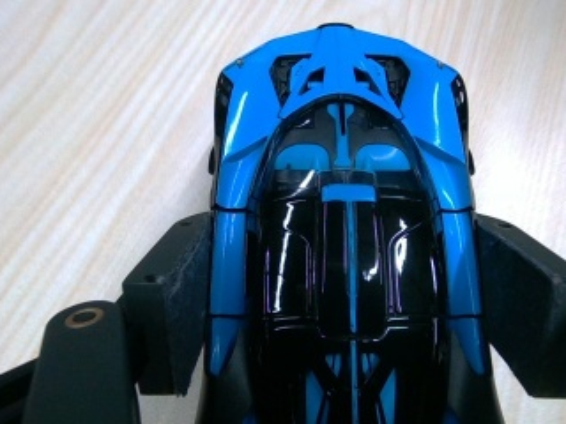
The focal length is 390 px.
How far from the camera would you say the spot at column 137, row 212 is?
Approximately 5.5 in
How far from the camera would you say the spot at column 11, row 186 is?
Approximately 5.8 in
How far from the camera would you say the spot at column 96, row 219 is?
Approximately 5.5 in
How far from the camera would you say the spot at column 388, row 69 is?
Approximately 3.7 in
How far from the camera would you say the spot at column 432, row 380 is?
Approximately 2.9 in
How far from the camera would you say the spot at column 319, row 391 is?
Approximately 2.9 in
